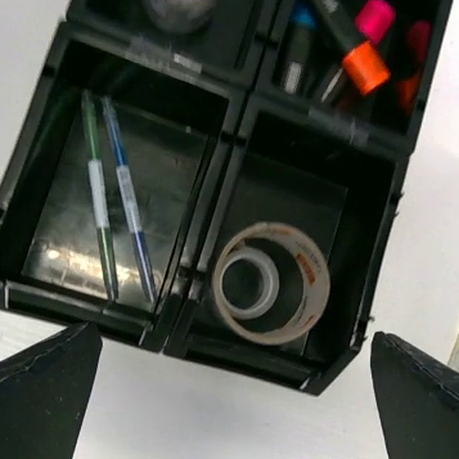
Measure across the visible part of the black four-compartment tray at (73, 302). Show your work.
Actual size ≈ 23.9 cm
Opposite edges: (33, 93), (401, 190)
Size in pixels = √((401 - 33)² + (190 - 93)²) = 381 px
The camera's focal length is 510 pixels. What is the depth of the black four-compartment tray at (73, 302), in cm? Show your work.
Distance from the camera = focal length × actual size / size in pixels = 510 × 23.9 / 381 = 32.0 cm
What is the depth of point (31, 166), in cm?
30.3
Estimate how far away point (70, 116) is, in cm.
35.3
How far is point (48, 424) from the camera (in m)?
0.12
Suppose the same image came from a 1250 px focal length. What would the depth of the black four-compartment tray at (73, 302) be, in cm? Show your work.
Distance from the camera = focal length × actual size / size in pixels = 1250 × 23.9 / 381 = 78.4 cm
